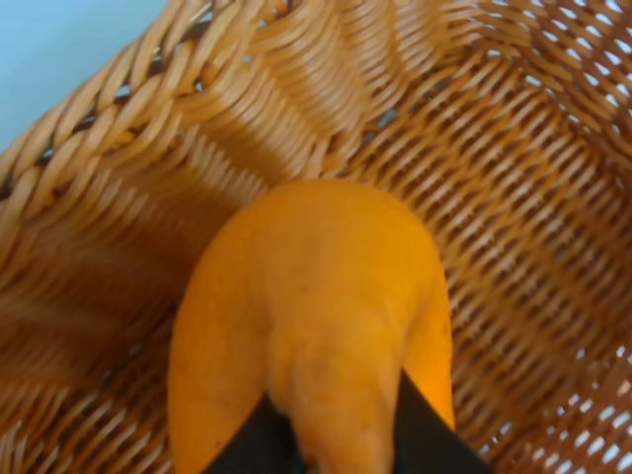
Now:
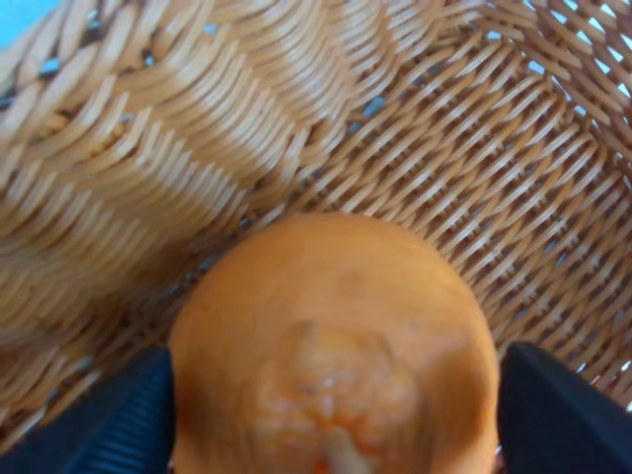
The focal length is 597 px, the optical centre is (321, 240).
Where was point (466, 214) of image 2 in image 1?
[471, 213]
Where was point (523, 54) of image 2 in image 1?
[521, 70]
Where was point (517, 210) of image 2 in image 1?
[518, 210]
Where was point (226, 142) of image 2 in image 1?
[259, 151]
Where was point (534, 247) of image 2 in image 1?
[534, 242]
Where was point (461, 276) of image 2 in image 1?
[468, 269]
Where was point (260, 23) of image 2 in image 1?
[287, 53]
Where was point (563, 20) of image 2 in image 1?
[554, 39]
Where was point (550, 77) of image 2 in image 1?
[546, 89]
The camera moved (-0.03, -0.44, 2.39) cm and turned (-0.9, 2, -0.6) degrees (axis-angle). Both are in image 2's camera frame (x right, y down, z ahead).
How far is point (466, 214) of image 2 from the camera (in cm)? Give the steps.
In image 1: (471, 213)
Lens distortion: small
Without the rotation = (471, 213) rotated by (0.9, -2, 0.6) degrees = (449, 205)
Shift in x = 449 - 466 = -17 px
Pixels from centre = 449 - 321 = 128 px
Depth = (focal length * move right - pixels from centre * move ahead) / shift = (597 * (-0.03) - 128 * 2.39) / (-17) = (-17.91 - 305.92) / (-17) = -323.83 / (-17) = 19.0 cm
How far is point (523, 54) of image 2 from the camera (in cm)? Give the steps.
In image 1: (521, 70)
Lens distortion: small
Without the rotation = (521, 70) rotated by (0.9, -2, 0.6) degrees = (501, 64)
Shift in x = 501 - 523 = -22 px
Pixels from centre = 501 - 321 = 180 px
Depth = (focal length * move right - pixels from centre * move ahead) / shift = (597 * (-0.03) - 180 * 2.39) / (-22) = (-17.91 - 430.2) / (-22) = -448.11 / (-22) = 20.4 cm
